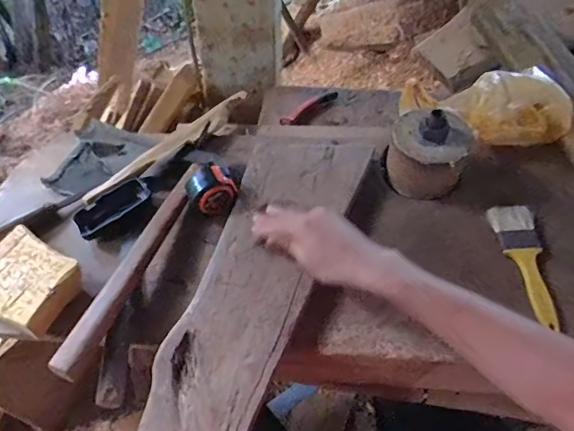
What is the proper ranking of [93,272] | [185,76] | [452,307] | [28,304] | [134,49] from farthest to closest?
[134,49]
[185,76]
[93,272]
[28,304]
[452,307]

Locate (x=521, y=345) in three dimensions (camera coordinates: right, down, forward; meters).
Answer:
(0.223, 0.125, 0.474)

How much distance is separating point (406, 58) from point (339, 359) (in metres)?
1.866

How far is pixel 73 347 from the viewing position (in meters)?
0.503

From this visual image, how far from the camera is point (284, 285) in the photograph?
57.3 cm

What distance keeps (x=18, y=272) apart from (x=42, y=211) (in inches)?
4.76

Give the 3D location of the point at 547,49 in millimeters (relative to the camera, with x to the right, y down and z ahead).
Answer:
(422, -269, 831)

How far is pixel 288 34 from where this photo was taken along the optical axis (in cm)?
257.3

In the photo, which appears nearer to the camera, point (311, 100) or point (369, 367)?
point (369, 367)

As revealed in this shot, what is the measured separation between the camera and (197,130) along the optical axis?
74.5cm

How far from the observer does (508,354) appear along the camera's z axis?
47.5cm

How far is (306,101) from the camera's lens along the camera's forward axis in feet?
3.044

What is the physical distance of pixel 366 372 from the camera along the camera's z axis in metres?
0.583

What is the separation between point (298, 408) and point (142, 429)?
0.774 meters

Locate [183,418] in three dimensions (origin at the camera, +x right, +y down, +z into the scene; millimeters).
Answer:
(-109, 213, 491)

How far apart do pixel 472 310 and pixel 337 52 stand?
2040mm

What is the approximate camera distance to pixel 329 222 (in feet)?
1.828

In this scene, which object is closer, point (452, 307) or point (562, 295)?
point (452, 307)

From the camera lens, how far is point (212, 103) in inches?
42.62

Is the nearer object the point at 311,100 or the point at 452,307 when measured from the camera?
the point at 452,307

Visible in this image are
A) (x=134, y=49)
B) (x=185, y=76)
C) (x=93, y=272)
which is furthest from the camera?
(x=134, y=49)

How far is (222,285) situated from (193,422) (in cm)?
16.1

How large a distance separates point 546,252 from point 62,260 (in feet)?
1.982
